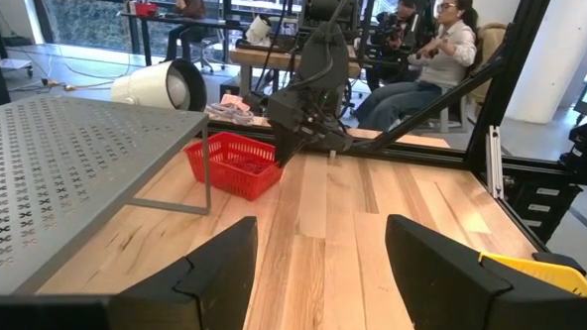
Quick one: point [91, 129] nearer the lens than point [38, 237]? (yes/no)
No
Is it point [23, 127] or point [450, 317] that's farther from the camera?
Point [23, 127]
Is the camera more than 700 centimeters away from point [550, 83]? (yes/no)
No
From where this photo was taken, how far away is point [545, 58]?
341.0 centimeters
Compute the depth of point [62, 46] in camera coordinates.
433.1 centimeters
